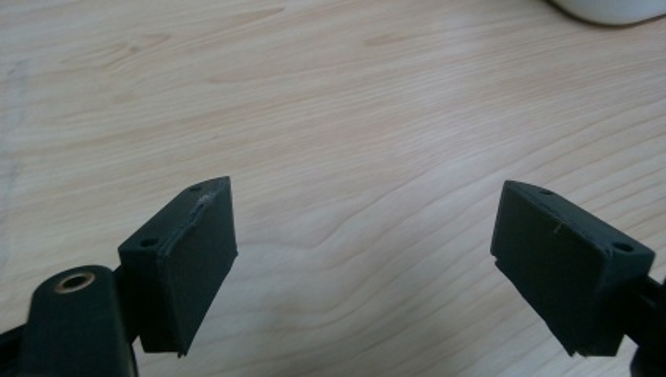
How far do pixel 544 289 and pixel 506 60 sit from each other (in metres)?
0.151

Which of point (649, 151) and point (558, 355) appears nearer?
point (558, 355)

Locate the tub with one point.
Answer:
(613,8)

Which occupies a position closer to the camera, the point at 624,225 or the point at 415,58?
the point at 624,225

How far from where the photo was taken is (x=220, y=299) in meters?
0.124

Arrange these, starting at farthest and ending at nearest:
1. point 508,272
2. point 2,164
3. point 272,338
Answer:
point 2,164, point 272,338, point 508,272

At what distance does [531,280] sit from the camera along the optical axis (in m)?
0.085

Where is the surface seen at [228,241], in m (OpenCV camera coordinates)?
(-0.029, 0.015, 0.096)

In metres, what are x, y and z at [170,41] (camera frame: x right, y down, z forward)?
(-0.098, -0.089, 0.204)

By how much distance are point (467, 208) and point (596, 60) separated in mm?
128

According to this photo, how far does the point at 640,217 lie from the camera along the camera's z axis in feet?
0.450

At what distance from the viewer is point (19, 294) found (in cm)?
12.6

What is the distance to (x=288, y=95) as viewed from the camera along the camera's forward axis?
0.582 ft

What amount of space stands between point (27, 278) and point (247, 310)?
87 millimetres

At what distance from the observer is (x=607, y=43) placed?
19.4cm

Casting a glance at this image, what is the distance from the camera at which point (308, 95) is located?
0.177 meters

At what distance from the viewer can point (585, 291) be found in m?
0.069

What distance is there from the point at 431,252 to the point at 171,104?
146mm
